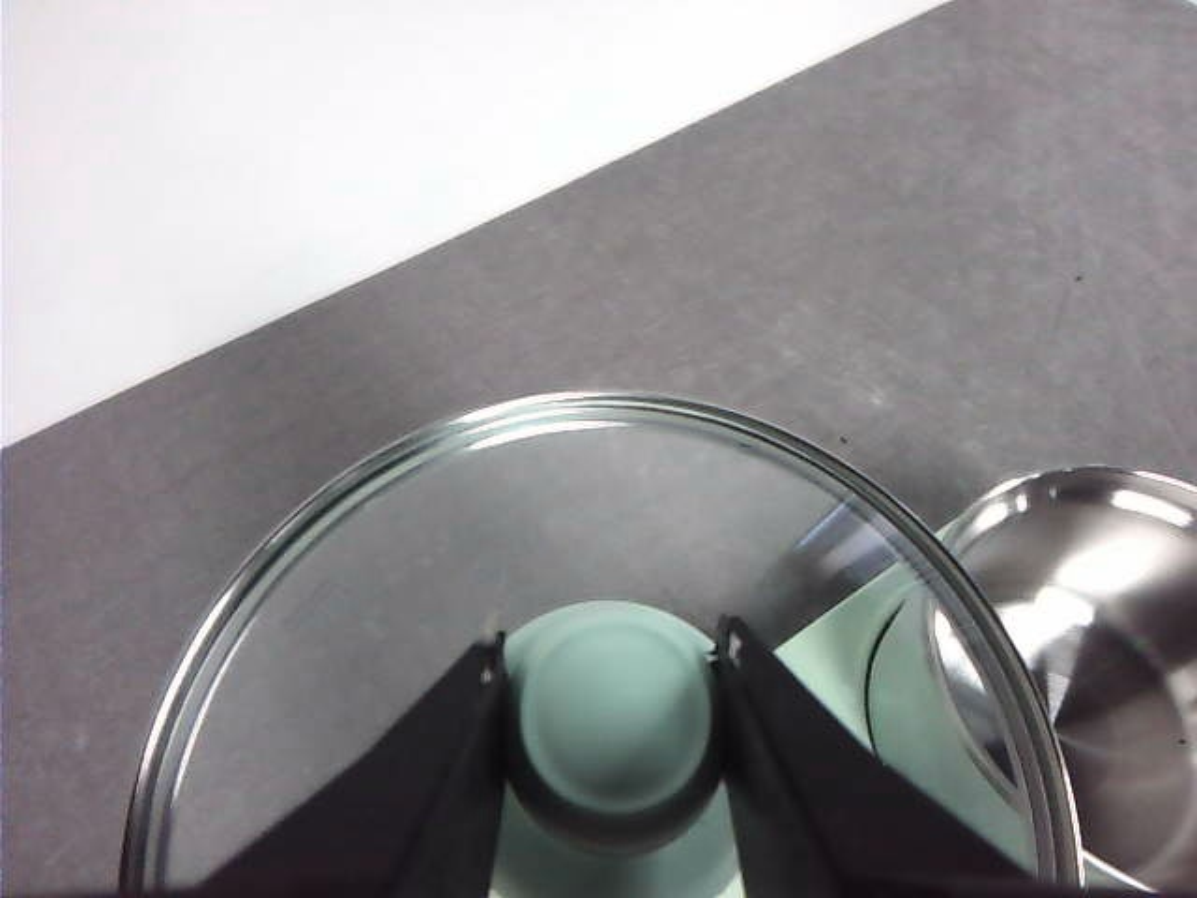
Give your best guess for how wide the smooth mint-green knob located at <612, 700> is.
Something like 25 mm.
Which is the closer of the two, the smooth mint-green knob located at <612, 700> or the lid located at <517, 509>?
The smooth mint-green knob.
